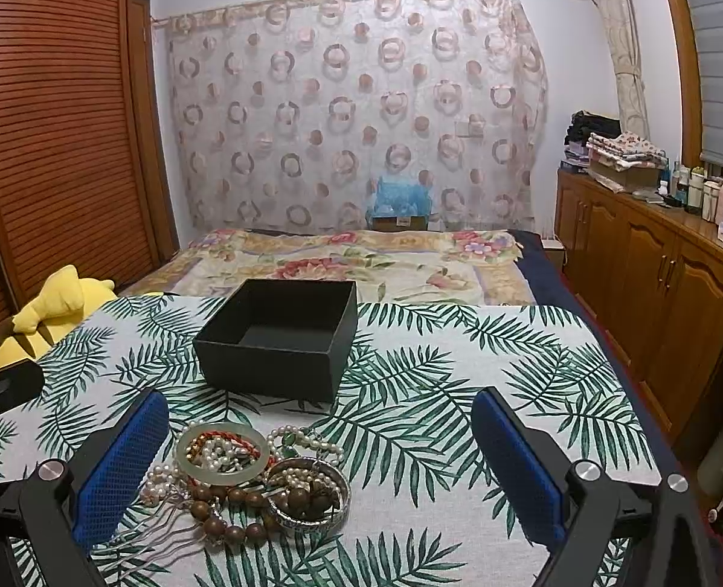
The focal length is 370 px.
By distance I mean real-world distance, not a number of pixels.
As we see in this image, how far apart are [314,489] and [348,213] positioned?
83.23 inches

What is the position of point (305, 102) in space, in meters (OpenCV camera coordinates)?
(-0.305, -1.115, 1.953)

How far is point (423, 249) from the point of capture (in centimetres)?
141.7

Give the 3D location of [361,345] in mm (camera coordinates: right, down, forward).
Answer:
(0, 54, 390)

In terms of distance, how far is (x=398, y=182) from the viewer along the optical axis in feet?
6.960

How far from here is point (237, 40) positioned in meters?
1.787

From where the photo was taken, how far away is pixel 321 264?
4.420 feet

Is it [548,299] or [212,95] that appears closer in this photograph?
[548,299]

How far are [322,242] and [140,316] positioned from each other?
1111mm

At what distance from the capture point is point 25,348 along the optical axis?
1.702ft

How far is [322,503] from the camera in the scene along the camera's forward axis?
20.6cm

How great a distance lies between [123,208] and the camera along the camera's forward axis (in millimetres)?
1168

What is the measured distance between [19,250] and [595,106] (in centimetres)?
277.5

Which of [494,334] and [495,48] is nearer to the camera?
[494,334]

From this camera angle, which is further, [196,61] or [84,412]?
[196,61]

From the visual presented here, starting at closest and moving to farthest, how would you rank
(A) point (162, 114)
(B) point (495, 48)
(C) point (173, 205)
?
1. (B) point (495, 48)
2. (A) point (162, 114)
3. (C) point (173, 205)

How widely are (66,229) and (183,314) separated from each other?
0.835m

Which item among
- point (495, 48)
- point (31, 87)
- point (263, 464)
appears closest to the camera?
point (263, 464)

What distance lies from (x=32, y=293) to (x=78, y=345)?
26.45 inches

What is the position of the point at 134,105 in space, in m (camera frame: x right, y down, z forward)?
(-0.883, -0.757, 1.140)

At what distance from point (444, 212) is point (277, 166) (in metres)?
1.041

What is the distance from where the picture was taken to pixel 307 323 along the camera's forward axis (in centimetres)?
41.5

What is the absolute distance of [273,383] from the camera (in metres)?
0.313
